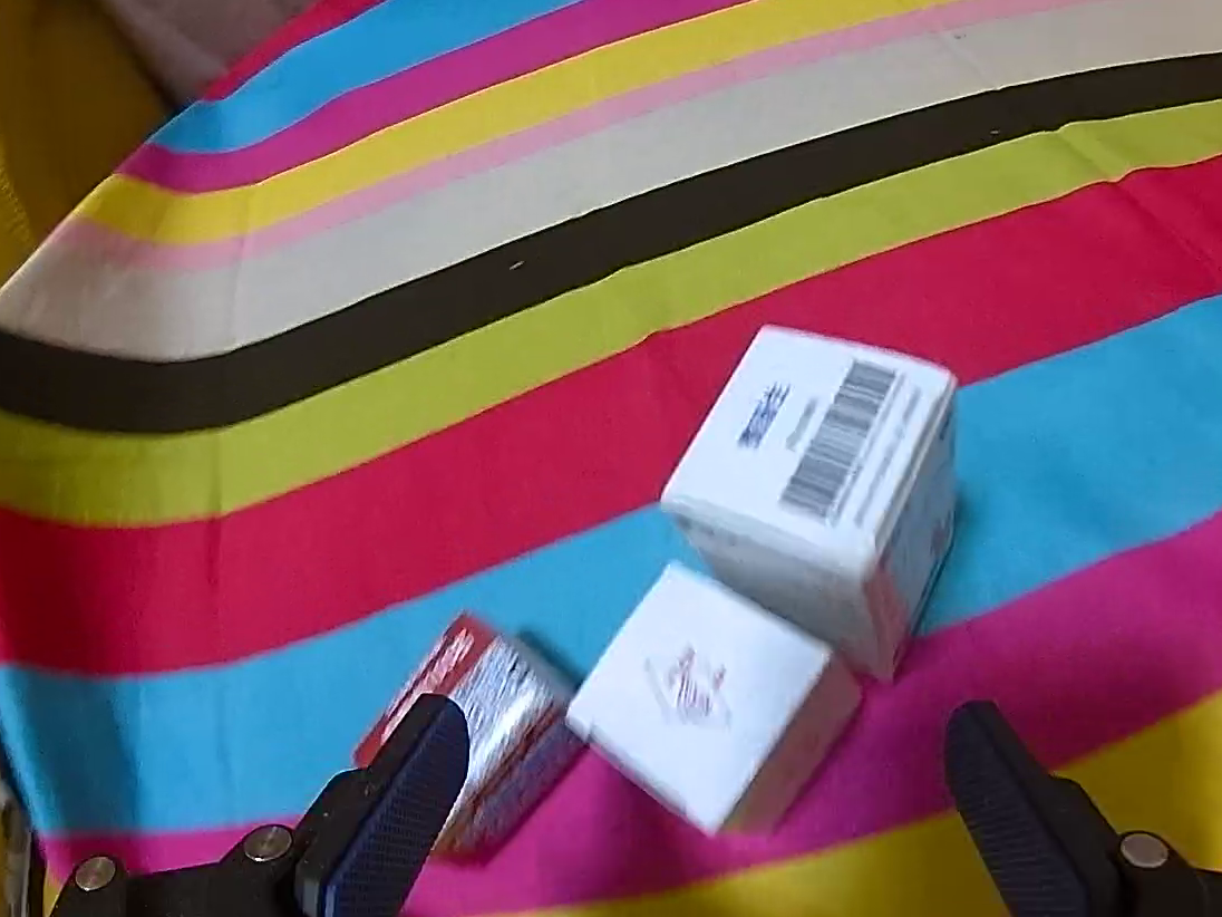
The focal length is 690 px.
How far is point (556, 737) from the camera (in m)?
0.150
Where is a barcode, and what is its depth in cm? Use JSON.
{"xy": [828, 461], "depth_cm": 10.3}
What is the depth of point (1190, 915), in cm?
5.4
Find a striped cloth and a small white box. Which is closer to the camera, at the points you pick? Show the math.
Striped cloth: at (1182, 128), depth ≈ 20.0 cm
Small white box: at (717, 707), depth ≈ 11.6 cm
Compare the depths: 11.6 < 20.0
Closer to the camera: small white box
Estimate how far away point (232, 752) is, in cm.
19.0
